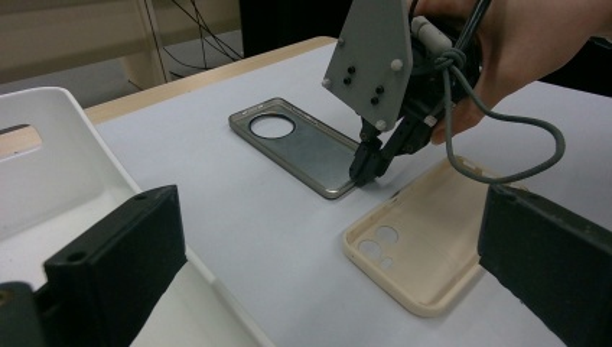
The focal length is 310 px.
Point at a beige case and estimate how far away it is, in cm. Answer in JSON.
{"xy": [410, 242], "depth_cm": 24.1}
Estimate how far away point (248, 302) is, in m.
0.201
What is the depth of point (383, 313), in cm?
19.8
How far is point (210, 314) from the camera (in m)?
0.140
